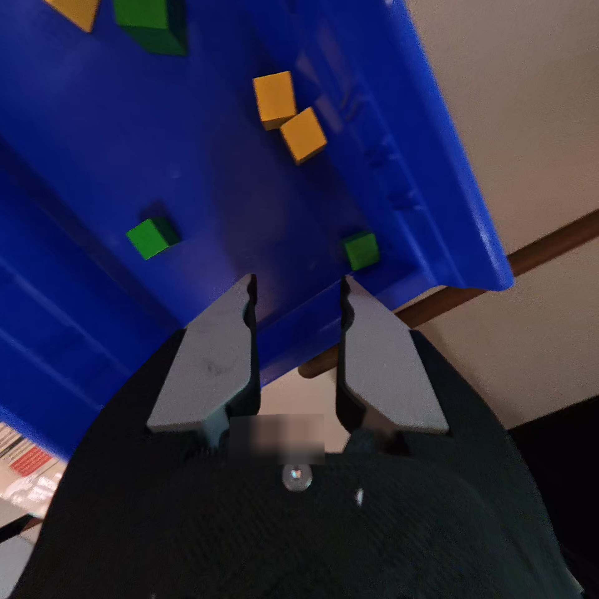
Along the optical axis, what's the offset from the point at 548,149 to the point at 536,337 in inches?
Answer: 2.0in
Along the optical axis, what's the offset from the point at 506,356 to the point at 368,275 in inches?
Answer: -1.9in
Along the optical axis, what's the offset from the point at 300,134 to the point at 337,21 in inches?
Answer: -2.4in
